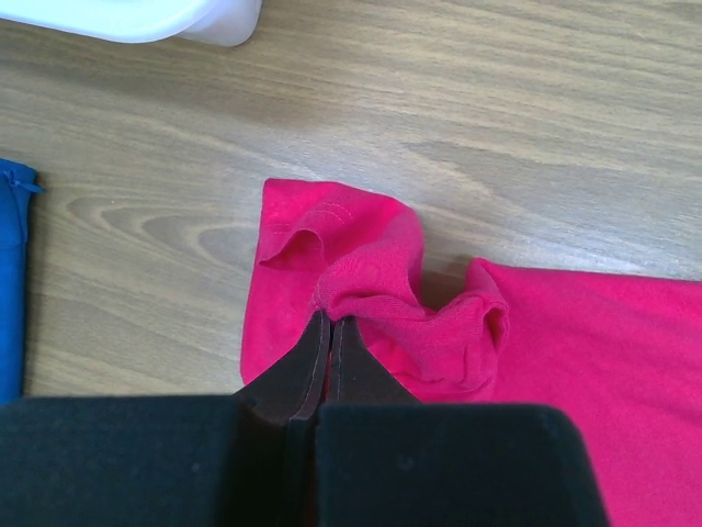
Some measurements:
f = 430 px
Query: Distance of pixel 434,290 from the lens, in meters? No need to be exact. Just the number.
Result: 0.23
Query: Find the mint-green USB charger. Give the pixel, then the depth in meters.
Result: Can't see any mint-green USB charger.
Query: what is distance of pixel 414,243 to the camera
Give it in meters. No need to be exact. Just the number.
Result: 0.21
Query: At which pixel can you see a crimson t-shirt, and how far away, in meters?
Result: 570,352, 0.22 m
